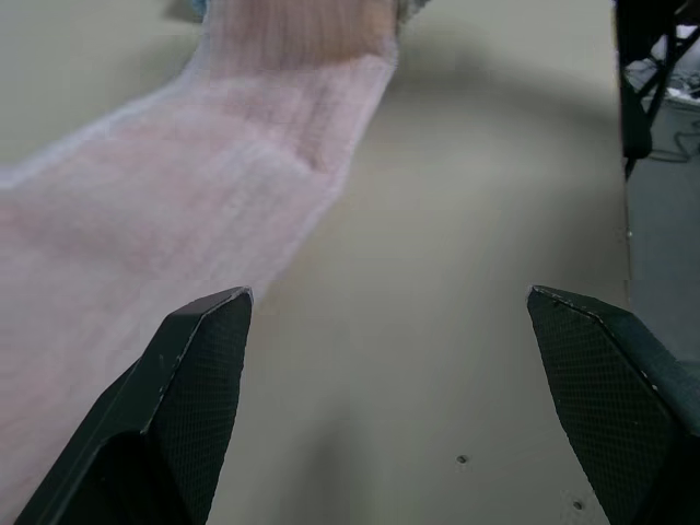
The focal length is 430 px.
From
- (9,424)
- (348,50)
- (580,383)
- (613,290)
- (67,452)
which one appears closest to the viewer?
(67,452)

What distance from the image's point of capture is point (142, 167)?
19.6 centimetres

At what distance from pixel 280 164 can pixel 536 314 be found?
0.149 m

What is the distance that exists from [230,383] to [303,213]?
4.54 inches

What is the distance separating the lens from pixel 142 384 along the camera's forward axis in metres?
0.061

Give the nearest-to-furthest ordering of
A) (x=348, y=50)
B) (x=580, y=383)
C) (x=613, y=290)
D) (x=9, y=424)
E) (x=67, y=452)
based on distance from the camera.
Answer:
1. (x=67, y=452)
2. (x=580, y=383)
3. (x=9, y=424)
4. (x=613, y=290)
5. (x=348, y=50)

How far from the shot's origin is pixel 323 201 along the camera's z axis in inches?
7.76

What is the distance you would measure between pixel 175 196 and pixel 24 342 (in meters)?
0.080

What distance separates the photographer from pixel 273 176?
205mm

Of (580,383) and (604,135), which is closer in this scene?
(580,383)

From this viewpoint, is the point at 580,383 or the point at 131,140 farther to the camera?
the point at 131,140

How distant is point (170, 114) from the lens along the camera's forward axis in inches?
8.76

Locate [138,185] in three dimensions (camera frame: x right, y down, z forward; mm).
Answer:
(-93, -35, 188)

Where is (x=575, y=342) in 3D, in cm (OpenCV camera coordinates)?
(4.2, 1.5, 8.1)

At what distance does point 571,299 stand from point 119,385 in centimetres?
8.3

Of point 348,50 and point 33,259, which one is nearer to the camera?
point 33,259

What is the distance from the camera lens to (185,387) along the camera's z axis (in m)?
0.065

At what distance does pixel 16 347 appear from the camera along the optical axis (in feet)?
0.454

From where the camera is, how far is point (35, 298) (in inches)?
5.89

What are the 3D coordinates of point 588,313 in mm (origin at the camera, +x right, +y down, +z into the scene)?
(43, 9, 76)

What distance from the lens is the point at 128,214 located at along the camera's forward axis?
0.579ft

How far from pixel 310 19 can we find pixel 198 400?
0.760 ft

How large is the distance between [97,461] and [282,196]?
15.4 centimetres
